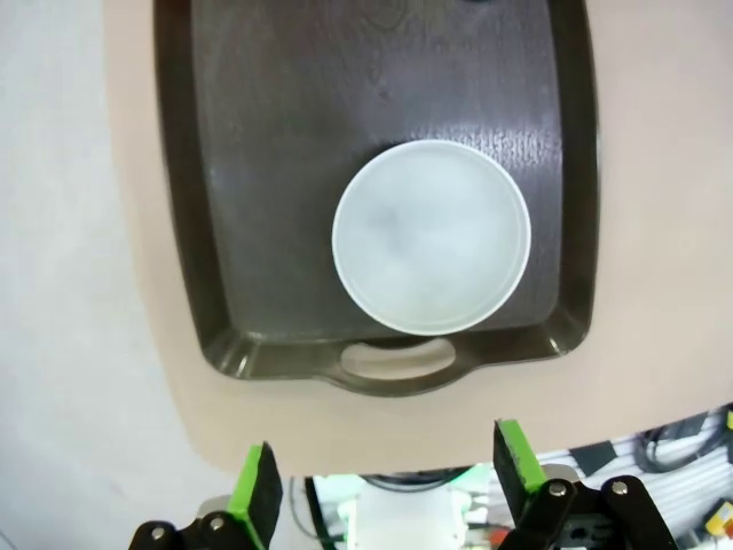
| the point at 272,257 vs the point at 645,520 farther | point at 272,257 |
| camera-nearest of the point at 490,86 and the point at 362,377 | point at 490,86 |
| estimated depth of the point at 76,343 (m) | 0.30 |
